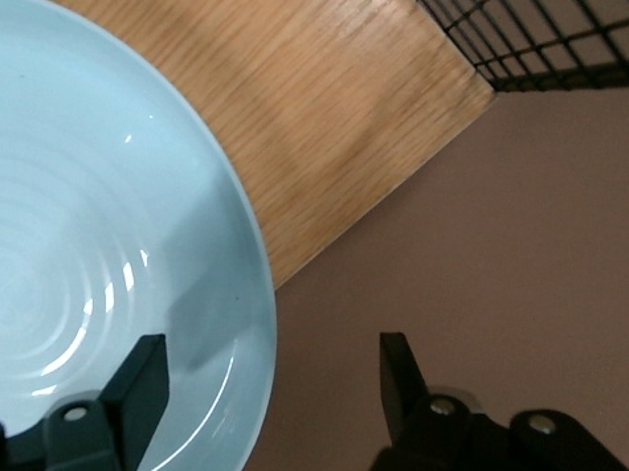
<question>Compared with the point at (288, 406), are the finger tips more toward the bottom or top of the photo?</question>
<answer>top</answer>
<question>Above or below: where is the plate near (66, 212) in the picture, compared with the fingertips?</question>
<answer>above</answer>
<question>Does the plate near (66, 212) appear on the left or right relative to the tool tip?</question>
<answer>left</answer>
